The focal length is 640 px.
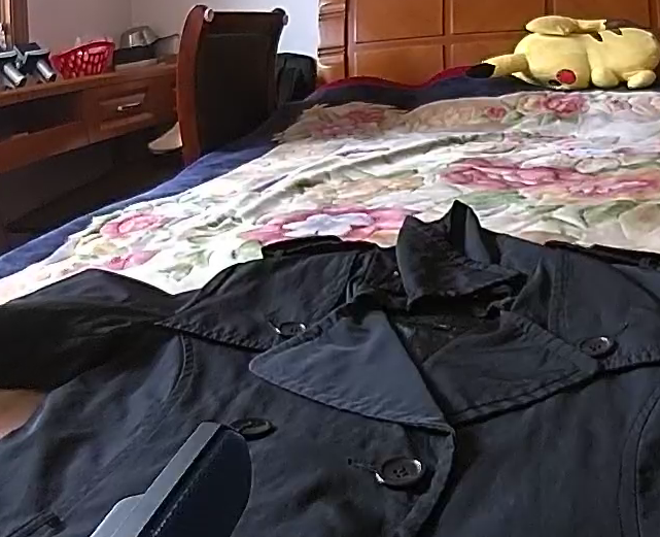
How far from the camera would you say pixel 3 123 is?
4.512 ft

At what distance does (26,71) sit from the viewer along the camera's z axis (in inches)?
62.42

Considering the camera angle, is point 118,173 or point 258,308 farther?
point 118,173

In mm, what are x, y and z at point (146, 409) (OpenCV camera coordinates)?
(-115, 84, 373)

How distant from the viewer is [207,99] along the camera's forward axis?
1382 millimetres

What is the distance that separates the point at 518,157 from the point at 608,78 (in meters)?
0.571

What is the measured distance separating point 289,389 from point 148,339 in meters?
0.125

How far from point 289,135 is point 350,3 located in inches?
24.70

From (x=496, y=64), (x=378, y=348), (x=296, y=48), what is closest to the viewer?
(x=378, y=348)

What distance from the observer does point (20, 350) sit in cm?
42.6

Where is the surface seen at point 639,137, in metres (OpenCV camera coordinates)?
(0.627, -0.273, 1.175)

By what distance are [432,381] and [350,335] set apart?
0.086m

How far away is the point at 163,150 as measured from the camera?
1697mm

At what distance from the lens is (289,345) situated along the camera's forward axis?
436 mm

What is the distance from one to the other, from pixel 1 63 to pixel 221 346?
57.45 inches

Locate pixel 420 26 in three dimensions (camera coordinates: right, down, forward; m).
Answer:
(0.244, -0.718, 1.789)

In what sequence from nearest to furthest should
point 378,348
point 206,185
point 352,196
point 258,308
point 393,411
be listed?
point 393,411, point 378,348, point 258,308, point 352,196, point 206,185

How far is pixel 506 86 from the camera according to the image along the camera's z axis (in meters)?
1.508

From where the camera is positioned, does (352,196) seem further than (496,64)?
No

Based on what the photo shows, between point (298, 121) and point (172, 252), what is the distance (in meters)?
0.968

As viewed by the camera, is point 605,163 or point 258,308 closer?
point 258,308

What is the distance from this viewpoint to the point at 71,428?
1.156 feet

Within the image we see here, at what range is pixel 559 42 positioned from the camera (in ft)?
4.861
